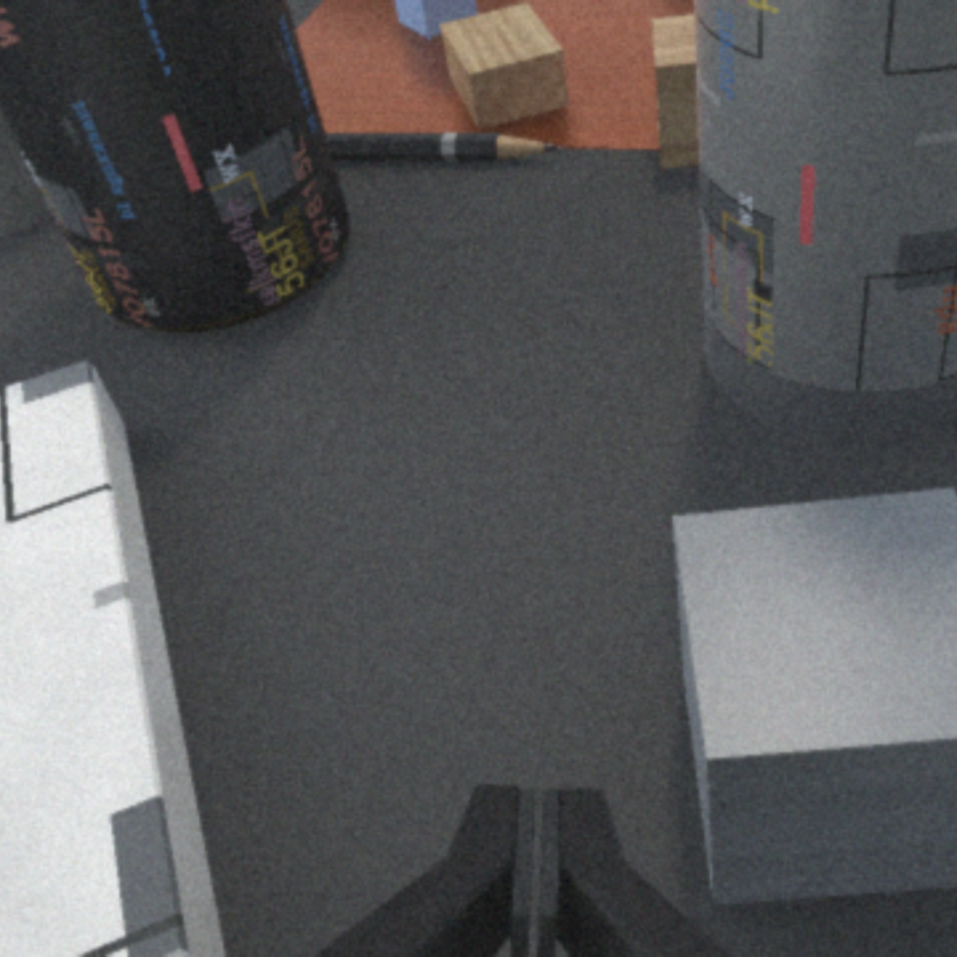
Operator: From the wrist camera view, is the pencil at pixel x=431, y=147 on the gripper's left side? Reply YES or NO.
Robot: YES
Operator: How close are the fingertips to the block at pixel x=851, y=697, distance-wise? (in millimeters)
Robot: about 44 mm
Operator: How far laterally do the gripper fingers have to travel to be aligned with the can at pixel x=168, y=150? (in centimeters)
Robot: 8.7 cm left
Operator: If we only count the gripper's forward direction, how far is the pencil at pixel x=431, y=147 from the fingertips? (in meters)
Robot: about 0.215 m
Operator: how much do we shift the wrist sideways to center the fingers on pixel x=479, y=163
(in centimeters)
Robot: 2.2 cm left
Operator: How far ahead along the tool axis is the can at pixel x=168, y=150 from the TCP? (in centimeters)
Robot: about 12.8 cm
